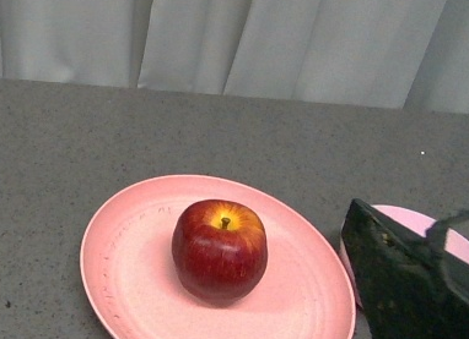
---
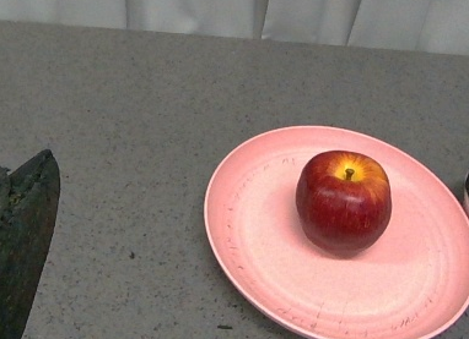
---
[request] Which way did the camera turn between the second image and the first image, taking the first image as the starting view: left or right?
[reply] left
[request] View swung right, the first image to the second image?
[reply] no
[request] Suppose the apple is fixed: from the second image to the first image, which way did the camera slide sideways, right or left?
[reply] right
